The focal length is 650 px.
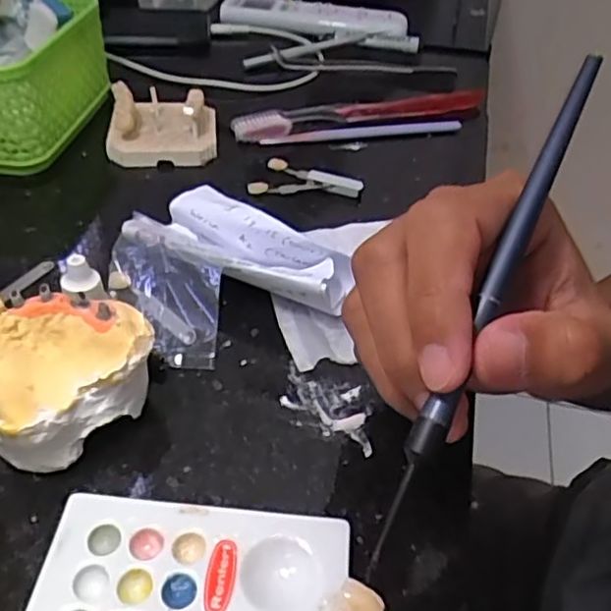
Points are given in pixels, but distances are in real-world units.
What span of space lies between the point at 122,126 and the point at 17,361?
0.20m

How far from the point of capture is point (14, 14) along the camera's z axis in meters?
0.41

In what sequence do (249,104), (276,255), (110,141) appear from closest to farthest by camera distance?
1. (276,255)
2. (110,141)
3. (249,104)

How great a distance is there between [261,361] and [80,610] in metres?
0.12

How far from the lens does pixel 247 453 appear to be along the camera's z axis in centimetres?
24.6

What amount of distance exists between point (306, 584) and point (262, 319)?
0.422ft

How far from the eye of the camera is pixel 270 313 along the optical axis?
0.30 metres

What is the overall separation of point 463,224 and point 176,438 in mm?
142

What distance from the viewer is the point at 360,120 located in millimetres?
446

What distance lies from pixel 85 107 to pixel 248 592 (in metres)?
0.34

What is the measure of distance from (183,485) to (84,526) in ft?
0.12

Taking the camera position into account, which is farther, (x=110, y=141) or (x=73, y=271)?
(x=110, y=141)

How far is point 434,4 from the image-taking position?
0.92 m

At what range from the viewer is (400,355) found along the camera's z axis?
6.86 inches

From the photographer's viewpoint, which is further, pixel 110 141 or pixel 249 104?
pixel 249 104

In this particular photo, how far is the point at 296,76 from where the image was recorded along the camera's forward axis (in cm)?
50.0

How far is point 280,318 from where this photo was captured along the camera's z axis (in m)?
0.30

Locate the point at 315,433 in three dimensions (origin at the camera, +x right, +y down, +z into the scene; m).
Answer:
(0.004, 0.050, 0.254)

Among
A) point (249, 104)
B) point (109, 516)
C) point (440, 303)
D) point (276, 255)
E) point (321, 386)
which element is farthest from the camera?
point (249, 104)

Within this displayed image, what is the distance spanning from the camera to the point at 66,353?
24.1 cm

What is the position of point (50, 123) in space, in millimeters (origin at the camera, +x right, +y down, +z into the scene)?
(-150, -107, 380)

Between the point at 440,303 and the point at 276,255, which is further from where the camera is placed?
the point at 276,255

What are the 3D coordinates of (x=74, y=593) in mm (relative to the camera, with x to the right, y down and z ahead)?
(-69, 86, 193)
